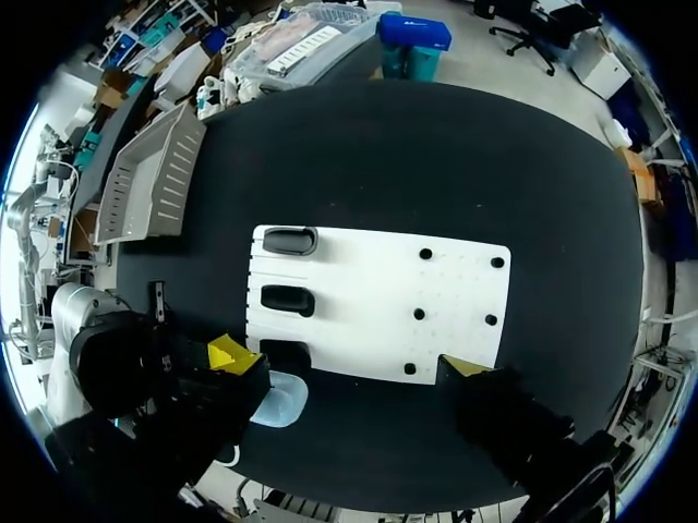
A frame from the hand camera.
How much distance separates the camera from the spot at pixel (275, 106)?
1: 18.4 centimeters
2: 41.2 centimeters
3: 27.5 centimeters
3
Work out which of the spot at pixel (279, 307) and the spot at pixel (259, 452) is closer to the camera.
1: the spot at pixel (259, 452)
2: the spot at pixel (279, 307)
2
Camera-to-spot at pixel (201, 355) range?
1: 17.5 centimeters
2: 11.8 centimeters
2
